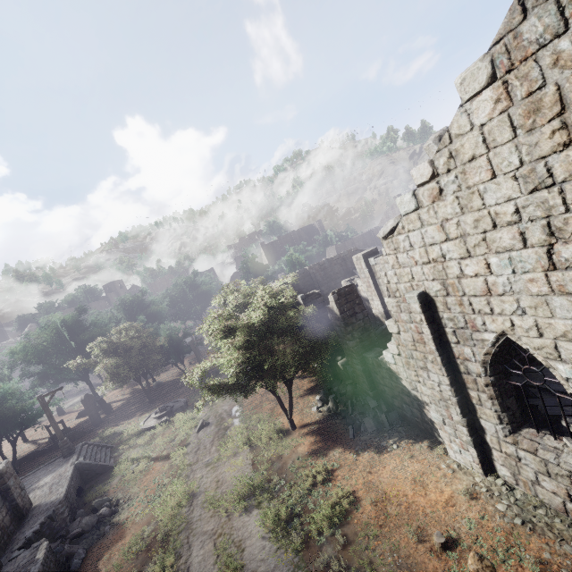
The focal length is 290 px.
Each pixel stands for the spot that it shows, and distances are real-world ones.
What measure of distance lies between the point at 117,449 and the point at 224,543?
16.6 metres

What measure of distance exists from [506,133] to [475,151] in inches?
22.8

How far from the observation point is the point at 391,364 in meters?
11.4

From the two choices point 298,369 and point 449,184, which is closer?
point 449,184

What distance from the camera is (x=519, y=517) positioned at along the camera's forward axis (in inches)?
284

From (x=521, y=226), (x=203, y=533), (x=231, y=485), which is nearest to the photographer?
(x=521, y=226)

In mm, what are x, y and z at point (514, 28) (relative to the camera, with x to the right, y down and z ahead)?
(3328, -3758, 4168)

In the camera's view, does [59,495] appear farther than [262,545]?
Yes

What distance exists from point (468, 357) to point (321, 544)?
7.09 metres

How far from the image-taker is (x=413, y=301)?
26.8ft

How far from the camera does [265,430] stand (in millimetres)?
15406

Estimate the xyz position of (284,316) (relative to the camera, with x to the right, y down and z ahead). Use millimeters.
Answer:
(-66, 1522, 14117)

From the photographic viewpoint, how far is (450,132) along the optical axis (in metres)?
5.62

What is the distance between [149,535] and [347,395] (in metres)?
10.7

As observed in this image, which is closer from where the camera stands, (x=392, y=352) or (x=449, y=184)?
(x=449, y=184)

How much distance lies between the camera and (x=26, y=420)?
1005 inches

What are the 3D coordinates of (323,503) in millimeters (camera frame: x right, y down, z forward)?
(1299, 7621, 10016)

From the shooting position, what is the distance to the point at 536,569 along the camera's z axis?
610 centimetres

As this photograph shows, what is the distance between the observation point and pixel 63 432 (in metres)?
30.5

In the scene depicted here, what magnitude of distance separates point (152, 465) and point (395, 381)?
16.0 metres

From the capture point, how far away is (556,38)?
152 inches

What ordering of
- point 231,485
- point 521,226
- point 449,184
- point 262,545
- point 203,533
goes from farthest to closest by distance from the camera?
point 231,485 > point 203,533 > point 262,545 > point 449,184 > point 521,226

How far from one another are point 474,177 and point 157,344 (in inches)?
1225
